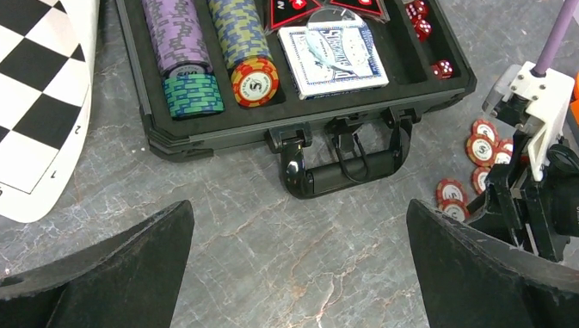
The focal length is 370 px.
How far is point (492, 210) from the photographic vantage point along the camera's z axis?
0.964ft

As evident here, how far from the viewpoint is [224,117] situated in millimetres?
285

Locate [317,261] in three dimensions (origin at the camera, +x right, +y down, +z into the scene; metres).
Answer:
(0.025, 0.085, 0.325)

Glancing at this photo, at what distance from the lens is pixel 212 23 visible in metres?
0.31

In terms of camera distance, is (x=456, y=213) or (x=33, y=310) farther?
(x=456, y=213)

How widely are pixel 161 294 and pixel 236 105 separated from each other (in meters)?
0.19

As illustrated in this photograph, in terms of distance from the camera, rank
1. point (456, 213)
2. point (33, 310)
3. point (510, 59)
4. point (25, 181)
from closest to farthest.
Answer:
point (33, 310) → point (25, 181) → point (456, 213) → point (510, 59)

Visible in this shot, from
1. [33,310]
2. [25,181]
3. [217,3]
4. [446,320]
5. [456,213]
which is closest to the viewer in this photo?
[33,310]

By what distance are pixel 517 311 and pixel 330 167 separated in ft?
0.86

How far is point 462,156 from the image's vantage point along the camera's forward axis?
418 millimetres

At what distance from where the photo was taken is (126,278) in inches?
3.73

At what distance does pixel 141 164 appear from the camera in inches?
12.04

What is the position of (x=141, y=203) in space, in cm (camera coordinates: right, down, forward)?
(-11.6, 3.1, 29.6)

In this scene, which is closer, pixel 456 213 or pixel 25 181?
pixel 25 181

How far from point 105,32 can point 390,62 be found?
10.79 inches

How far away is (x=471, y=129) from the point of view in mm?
436

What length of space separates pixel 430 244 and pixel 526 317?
5.2cm

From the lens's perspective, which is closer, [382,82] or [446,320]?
[446,320]

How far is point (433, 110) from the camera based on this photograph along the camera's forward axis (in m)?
0.40

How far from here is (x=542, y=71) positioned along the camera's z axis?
0.25m

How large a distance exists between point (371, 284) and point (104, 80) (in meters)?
0.29

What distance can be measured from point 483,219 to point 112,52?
35.1 centimetres

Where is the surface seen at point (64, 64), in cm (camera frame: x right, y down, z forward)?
(-18.5, -8.2, 31.1)
